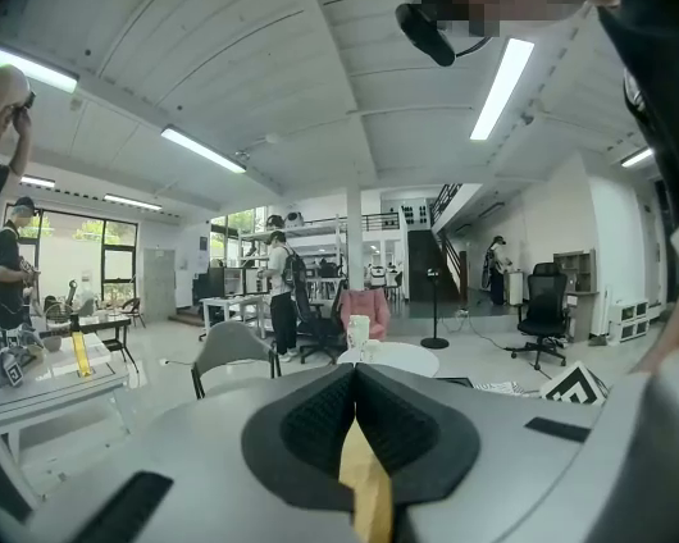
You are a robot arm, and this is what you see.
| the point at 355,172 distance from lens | 3.19 m |
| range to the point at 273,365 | 1.15 m |
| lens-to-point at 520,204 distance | 3.14 m |
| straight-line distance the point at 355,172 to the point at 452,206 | 2.61 m |
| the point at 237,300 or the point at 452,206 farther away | the point at 452,206 |
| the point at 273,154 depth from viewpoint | 2.56 m |
